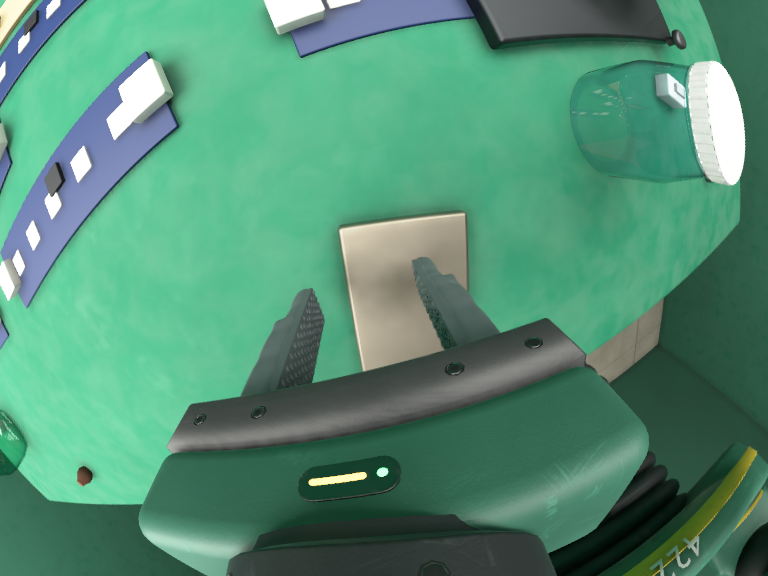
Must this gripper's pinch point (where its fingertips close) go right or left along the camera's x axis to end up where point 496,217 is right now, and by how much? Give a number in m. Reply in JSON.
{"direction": "right", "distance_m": 0.097}

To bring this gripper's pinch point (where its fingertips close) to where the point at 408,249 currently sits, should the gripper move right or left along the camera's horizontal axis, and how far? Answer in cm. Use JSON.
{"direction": "right", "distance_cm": 2.7}

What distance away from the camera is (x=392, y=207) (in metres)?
0.20

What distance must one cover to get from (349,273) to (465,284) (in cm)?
8.6

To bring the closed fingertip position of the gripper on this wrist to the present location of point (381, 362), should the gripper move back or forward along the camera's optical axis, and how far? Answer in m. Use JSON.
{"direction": "forward", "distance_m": 0.048}

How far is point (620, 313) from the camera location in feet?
0.91

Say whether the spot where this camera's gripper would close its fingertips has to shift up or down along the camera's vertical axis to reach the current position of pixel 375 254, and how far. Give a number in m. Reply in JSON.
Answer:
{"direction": "up", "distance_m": 0.024}

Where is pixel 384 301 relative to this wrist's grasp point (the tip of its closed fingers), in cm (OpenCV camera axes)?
(1.1, 0.8, 3.0)

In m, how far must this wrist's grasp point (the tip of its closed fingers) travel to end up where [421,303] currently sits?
0.05

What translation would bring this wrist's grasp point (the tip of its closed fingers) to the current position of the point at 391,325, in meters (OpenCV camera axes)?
(0.016, 0.026, 0.037)

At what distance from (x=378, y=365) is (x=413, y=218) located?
116mm

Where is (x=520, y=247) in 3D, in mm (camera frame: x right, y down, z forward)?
(111, -33, 228)

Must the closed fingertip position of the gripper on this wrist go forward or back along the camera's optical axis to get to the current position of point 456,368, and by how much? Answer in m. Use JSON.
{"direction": "back", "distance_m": 0.119}

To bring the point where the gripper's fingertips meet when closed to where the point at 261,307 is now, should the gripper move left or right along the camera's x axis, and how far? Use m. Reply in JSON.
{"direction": "left", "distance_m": 0.082}

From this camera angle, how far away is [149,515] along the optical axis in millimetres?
38

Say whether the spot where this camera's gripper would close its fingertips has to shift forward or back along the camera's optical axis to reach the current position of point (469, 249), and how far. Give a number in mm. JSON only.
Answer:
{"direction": "forward", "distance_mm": 37}

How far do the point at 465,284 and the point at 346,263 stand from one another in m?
0.09

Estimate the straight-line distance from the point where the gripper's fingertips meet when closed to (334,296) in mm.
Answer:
44

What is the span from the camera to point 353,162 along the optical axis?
0.620ft

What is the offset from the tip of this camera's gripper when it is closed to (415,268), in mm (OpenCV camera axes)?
(28, -13, -18)
